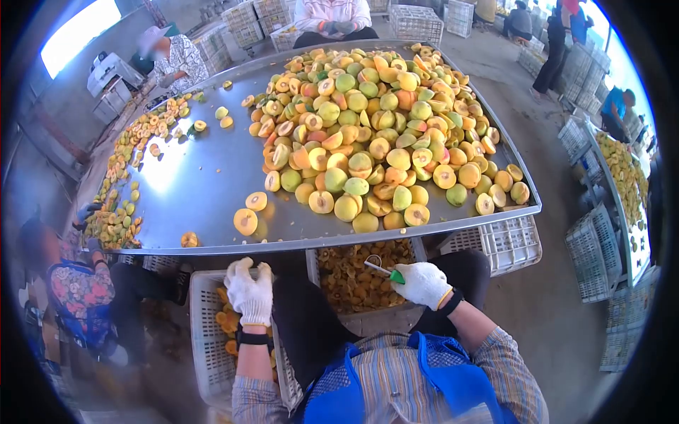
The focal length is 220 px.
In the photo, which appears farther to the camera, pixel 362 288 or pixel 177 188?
pixel 177 188

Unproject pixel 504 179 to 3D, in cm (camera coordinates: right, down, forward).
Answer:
(51.6, -9.2, 50.0)

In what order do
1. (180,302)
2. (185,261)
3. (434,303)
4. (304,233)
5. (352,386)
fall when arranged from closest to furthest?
(352,386) → (434,303) → (304,233) → (180,302) → (185,261)

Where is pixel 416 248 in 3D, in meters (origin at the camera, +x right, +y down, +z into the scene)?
(0.263, 0.120, 0.639)

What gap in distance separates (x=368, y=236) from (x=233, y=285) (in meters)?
0.30

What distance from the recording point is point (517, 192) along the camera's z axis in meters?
0.47

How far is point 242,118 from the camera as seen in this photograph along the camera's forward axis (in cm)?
79.1

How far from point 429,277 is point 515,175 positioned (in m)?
0.47

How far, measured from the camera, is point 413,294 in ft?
1.26

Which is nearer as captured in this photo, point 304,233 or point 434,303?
point 434,303

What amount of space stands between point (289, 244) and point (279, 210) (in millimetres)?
145

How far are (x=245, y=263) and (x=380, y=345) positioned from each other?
334 millimetres

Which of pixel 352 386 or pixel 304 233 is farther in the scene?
pixel 304 233

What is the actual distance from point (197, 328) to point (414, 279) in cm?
74.5

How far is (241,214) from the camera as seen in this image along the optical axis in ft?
1.78

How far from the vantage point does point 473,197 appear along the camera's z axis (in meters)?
0.54

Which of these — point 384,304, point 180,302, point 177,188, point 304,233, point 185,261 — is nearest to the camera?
point 304,233

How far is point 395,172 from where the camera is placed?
1.753ft

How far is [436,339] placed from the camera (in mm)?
379

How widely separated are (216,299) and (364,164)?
78.4cm

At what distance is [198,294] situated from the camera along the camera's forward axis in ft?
2.16

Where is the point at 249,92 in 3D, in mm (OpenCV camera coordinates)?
(-408, -574, 888)

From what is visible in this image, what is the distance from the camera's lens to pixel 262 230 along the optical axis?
0.58 meters
